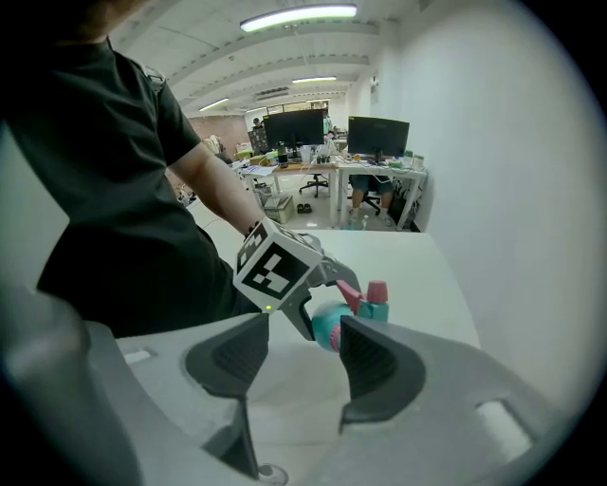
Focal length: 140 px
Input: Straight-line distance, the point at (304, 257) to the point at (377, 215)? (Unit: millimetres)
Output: 2127
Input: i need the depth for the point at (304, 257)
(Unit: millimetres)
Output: 137
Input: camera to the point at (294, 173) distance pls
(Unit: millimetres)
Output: 1340
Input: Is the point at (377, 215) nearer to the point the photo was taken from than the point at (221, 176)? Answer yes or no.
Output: no
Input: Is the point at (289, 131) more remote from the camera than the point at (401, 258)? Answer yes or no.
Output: yes
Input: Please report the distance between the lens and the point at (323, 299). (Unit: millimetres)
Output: 375
